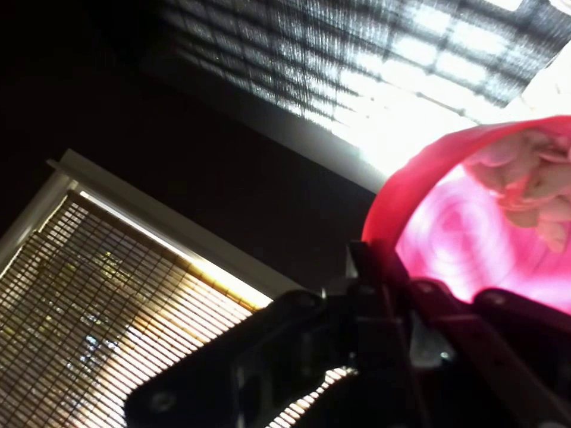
How far into the scene is the point at column 489, row 373, counting from the camera?
a) 16.6 centimeters b) 8.4 centimeters
b
Where along the depth axis is the point at column 1, row 177, counting from the camera?
a) 137.9 centimeters b) 257.3 centimeters c) 39.6 centimeters d) 73.9 centimeters
a
What's the length of the vector from the point at column 152, row 269 to the point at column 488, row 100?
a) 481.1 centimeters b) 114.4 centimeters c) 986.6 centimeters d) 234.6 centimeters
b
Which one is closer up, the point at column 488, row 100 or the point at column 152, row 269?
a) the point at column 488, row 100 b) the point at column 152, row 269
a
What's the z-distance of the point at column 247, row 94 from the camera?
a) 166.4 centimeters b) 357.9 centimeters c) 77.4 centimeters
c
